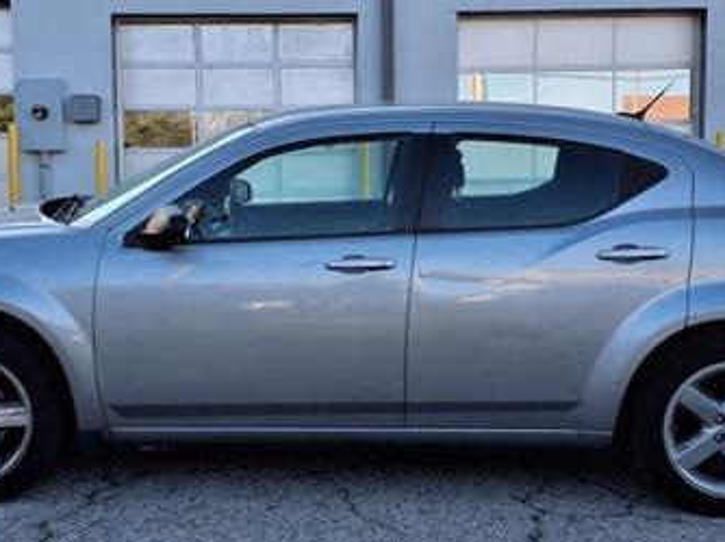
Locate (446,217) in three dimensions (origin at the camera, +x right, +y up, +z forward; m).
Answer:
(0.32, 0.21, 4.52)

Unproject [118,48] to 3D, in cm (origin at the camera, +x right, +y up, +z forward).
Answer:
(-317, 289, 1504)

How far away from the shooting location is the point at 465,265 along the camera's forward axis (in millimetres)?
4410

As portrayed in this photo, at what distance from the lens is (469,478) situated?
16.1 feet

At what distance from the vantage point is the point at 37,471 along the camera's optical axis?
451cm

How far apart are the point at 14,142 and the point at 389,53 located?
4.89 m

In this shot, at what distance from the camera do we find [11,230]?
4.61 meters

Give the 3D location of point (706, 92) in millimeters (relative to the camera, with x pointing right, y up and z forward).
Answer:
(4412, 2297, 14938)

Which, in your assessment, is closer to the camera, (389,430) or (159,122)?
(389,430)

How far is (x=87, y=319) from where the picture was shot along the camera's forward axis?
441 centimetres

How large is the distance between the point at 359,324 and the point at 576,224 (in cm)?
92

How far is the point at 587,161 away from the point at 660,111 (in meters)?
11.3

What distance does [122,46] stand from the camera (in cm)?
1506

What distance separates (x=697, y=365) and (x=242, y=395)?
174 cm

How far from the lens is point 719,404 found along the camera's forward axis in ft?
14.5

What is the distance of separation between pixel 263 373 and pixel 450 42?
1109 cm

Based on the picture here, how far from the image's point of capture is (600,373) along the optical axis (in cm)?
441

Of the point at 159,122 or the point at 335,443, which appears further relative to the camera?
the point at 159,122

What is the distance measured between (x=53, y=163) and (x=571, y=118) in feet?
37.0

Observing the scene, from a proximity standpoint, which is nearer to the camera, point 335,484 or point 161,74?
point 335,484

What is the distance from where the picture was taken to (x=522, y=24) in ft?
49.6
